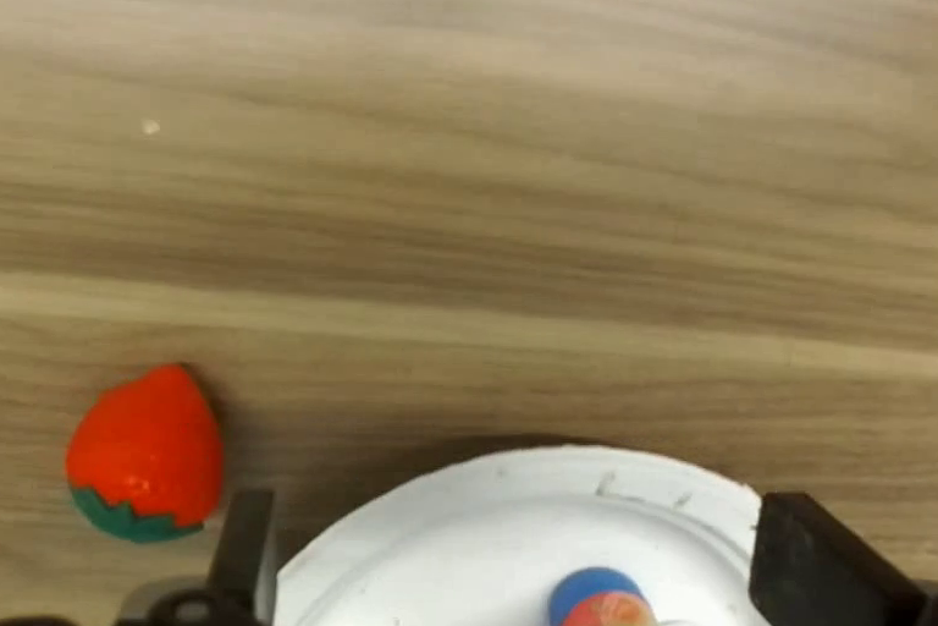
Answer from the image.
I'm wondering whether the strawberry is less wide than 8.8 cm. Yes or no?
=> Yes
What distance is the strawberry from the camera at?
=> 23.6 cm
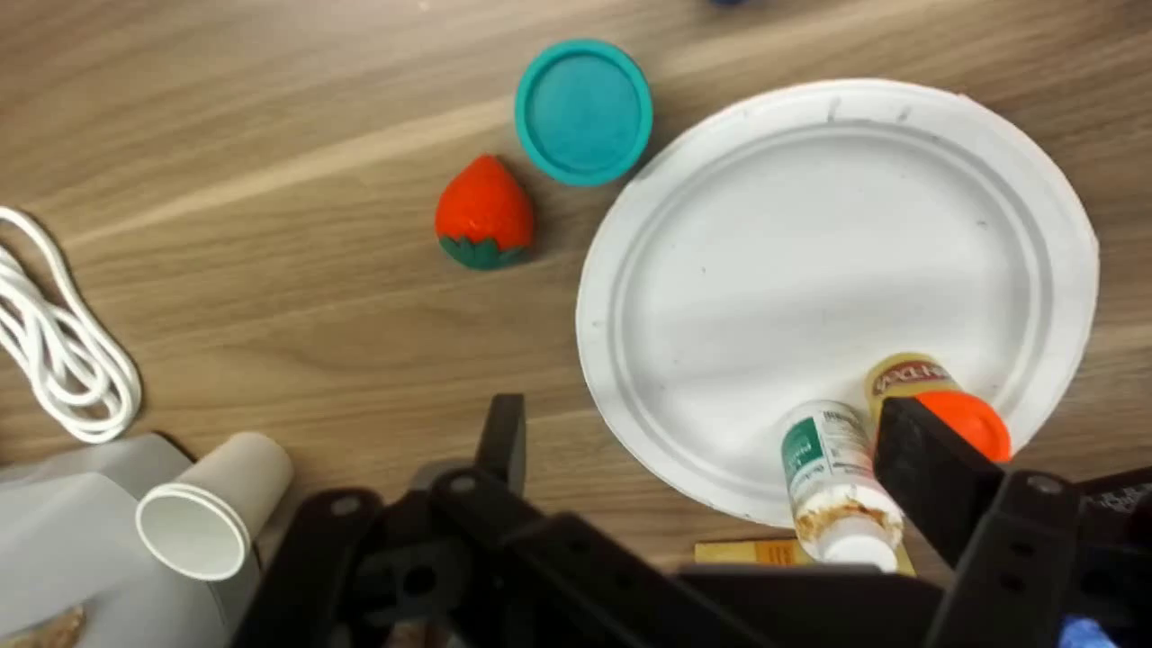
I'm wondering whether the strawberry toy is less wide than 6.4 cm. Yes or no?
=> Yes
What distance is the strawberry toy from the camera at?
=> 27.5 cm
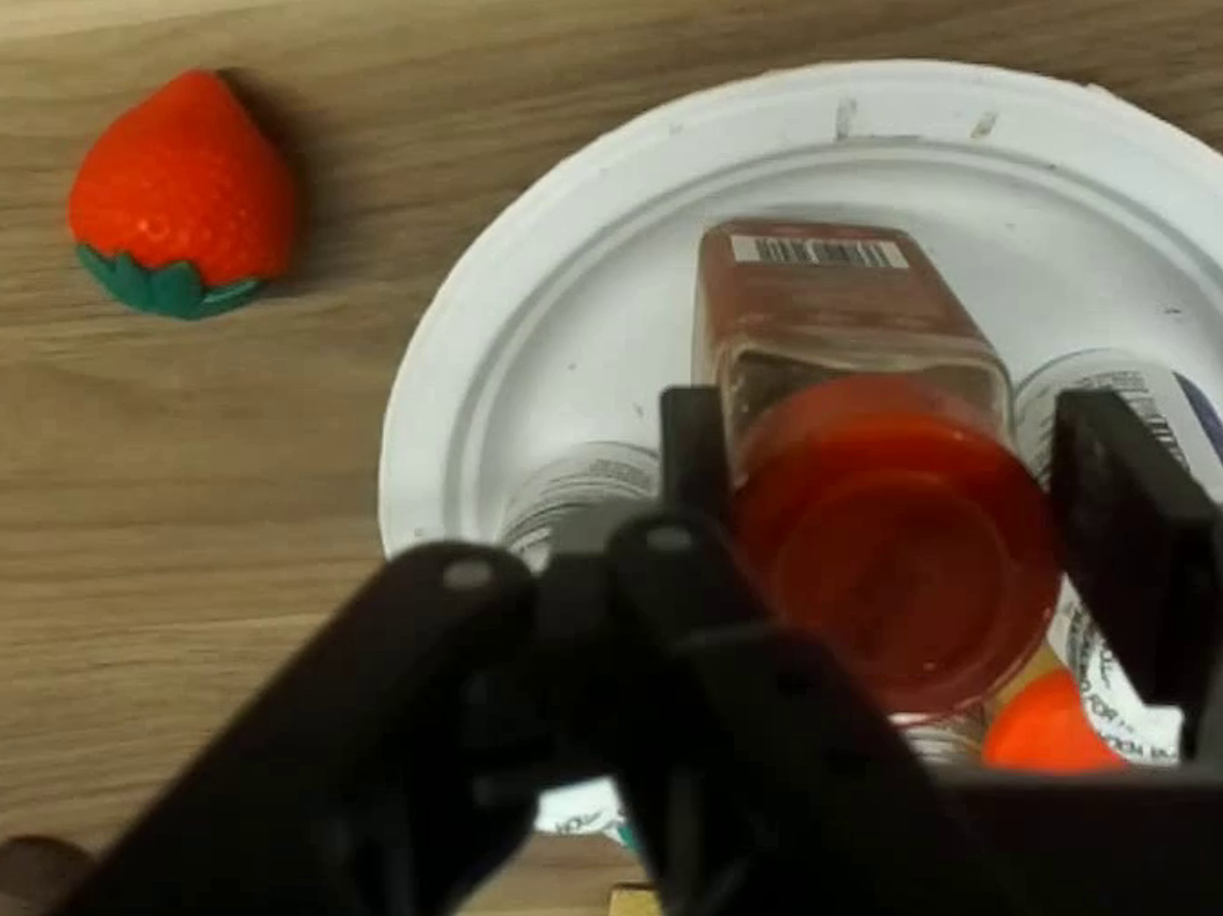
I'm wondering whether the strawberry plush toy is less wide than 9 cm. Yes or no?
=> Yes
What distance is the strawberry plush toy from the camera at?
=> 25.2 cm
